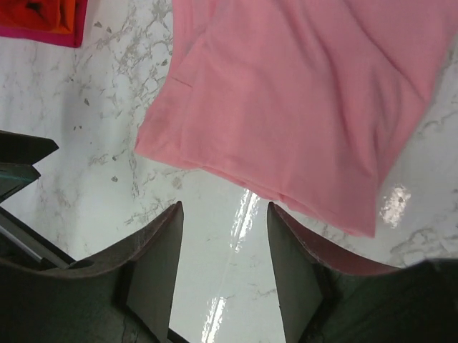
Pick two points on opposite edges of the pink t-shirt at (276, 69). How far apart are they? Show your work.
Actual size ≈ 23.0 cm
Edge pixels: (174, 31), (417, 122)
Size in the image = √((417 − 174)² + (122 − 31)²) = 259 px
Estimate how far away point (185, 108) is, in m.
0.261
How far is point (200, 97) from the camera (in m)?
0.254
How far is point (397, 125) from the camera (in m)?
0.203
